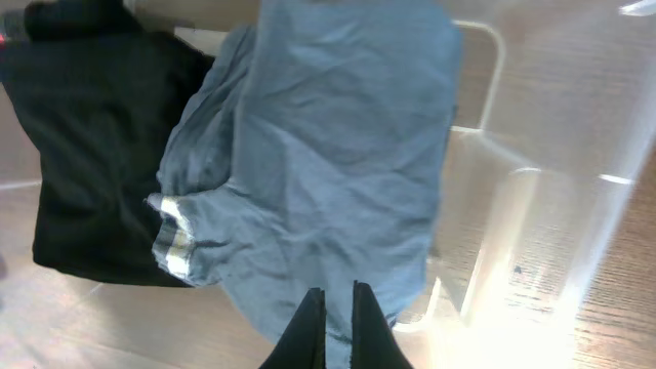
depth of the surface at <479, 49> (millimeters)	225
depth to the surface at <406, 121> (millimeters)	198
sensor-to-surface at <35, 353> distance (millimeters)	382
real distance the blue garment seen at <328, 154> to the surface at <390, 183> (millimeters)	41
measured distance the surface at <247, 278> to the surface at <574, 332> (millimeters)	255
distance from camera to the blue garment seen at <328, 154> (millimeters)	199
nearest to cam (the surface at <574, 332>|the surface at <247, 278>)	surface at <247, 278>
